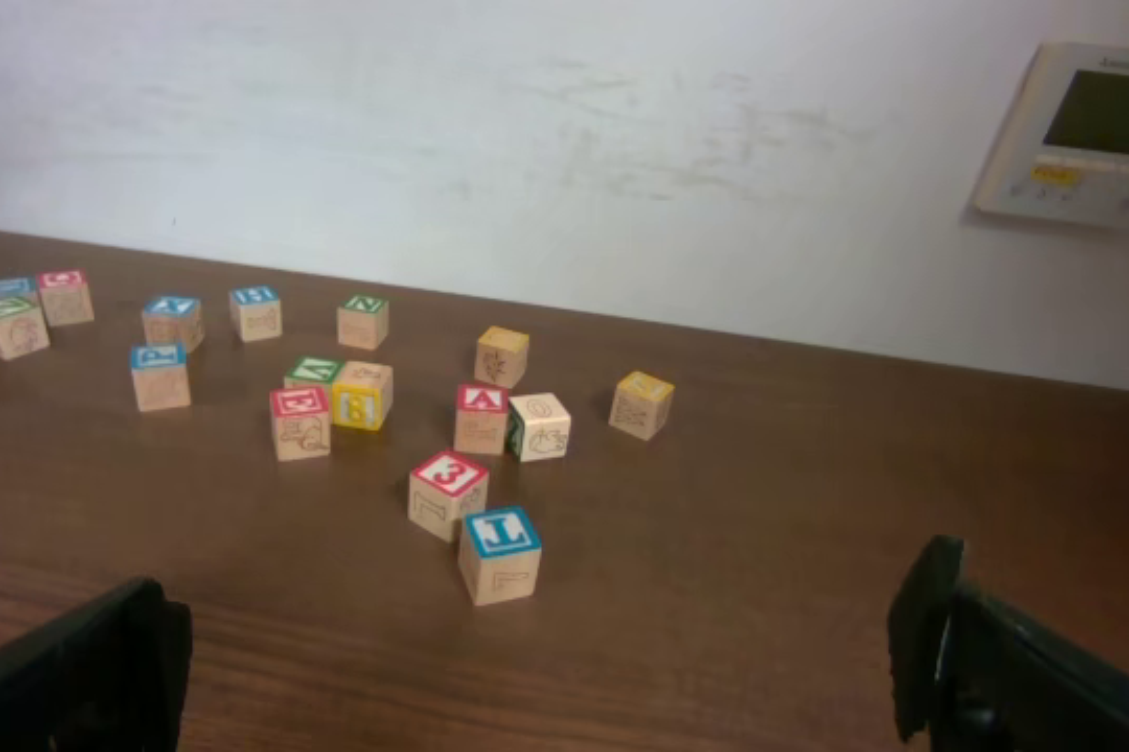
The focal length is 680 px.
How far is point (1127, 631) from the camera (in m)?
0.350
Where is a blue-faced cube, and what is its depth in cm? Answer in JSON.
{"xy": [500, 542], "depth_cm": 31.1}
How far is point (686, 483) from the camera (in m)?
0.418
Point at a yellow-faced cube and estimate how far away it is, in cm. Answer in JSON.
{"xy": [644, 395], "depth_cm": 44.5}
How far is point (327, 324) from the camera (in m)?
0.549
